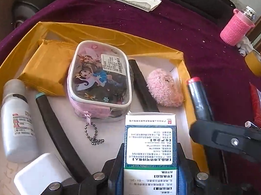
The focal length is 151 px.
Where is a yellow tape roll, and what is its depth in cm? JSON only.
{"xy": [256, 63], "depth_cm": 42.8}
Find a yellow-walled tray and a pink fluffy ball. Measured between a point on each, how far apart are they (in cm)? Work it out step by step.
Yellow-walled tray: at (109, 34), depth: about 17.9 cm
Pink fluffy ball: at (164, 91), depth: about 17.6 cm
Offset across the image: about 10.8 cm
Depth offset = 17.9 - 17.6 = 0.3 cm
Total distance = sqrt(offset across the image^2 + depth offset^2) = sqrt(10.8^2 + 0.3^2) = 10.8 cm
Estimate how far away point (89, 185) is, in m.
0.067
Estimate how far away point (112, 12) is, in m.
0.289
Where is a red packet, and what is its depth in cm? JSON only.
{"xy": [259, 103], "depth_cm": 29.4}
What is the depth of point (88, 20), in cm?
24.1
